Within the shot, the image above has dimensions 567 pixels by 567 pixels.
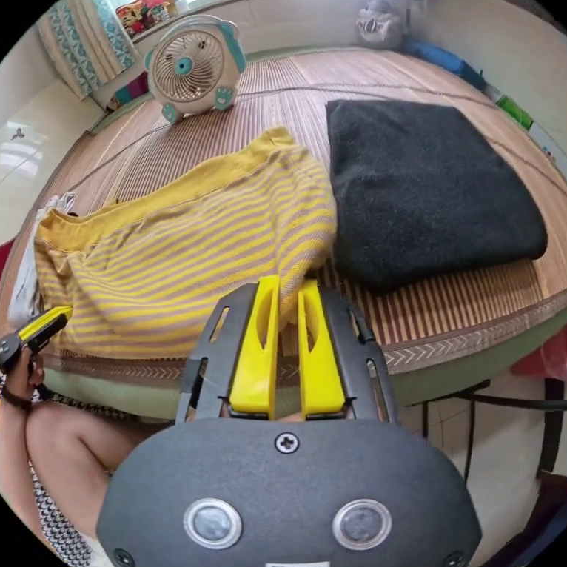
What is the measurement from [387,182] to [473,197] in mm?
167

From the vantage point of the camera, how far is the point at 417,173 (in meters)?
0.287

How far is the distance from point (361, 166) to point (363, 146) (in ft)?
0.199

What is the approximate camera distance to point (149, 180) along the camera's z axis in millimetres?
495

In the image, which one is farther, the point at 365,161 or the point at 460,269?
the point at 365,161

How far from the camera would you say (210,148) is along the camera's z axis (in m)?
0.495

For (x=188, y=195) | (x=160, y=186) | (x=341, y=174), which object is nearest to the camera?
(x=341, y=174)

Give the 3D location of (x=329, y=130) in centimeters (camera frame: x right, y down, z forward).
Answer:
(8.9, -30.9, 34.7)

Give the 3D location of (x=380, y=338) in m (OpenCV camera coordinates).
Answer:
(0.134, 0.076, 0.261)

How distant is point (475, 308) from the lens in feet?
0.793

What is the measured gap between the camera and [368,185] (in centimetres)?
28.6

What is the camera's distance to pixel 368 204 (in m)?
0.271

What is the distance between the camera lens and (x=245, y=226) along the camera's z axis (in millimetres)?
320

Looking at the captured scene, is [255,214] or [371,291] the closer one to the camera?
[371,291]

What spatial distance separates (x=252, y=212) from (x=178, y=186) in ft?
0.711

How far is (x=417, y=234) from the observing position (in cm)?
24.4

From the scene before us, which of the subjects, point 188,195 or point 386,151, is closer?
point 386,151

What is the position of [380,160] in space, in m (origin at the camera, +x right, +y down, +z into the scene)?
(0.170, -0.219, 0.307)

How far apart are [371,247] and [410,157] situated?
234 mm

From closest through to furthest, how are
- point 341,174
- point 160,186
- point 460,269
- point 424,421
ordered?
1. point 460,269
2. point 341,174
3. point 160,186
4. point 424,421

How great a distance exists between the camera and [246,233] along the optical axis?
0.315m

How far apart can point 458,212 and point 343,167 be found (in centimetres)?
20.4

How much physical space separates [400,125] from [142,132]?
1.066 metres
